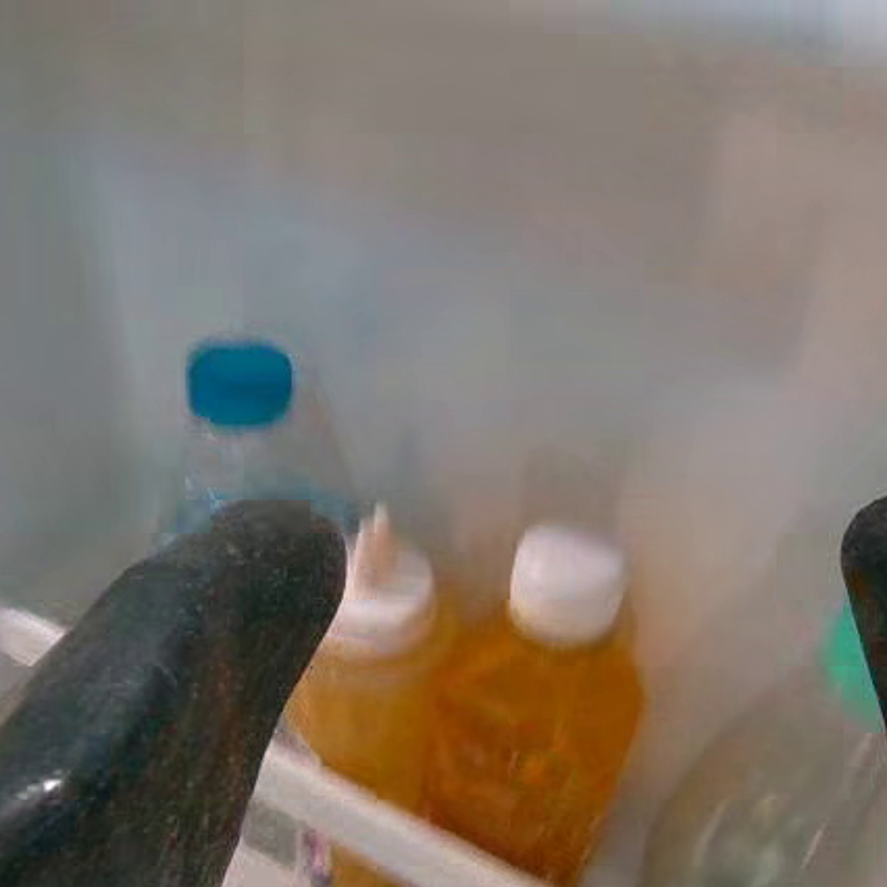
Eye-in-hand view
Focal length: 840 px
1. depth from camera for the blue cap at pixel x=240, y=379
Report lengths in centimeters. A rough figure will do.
24
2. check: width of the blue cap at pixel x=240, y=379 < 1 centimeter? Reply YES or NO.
NO
